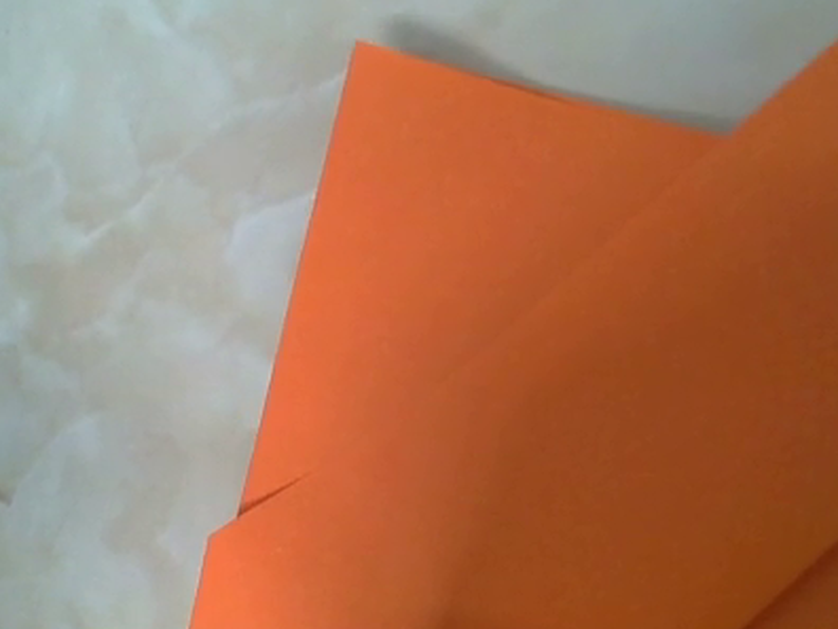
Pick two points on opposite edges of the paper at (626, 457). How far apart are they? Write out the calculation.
Real span ≈ 3.5 cm
Edge pixels: (519, 322), (752, 615)
Apparent span = √((752 - 519)² + (615 - 322)²) = 374 px
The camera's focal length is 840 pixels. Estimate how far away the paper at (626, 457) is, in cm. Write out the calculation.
Distance = focal length × real span / apparent span = 840 × 3.5 / 374 = 7.9 cm
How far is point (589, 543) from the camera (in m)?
0.081
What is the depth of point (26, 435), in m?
0.144
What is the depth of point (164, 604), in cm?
12.5
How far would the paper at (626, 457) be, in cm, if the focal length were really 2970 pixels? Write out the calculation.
Distance = focal length × real span / apparent span = 2970 × 3.5 / 374 = 27.8 cm
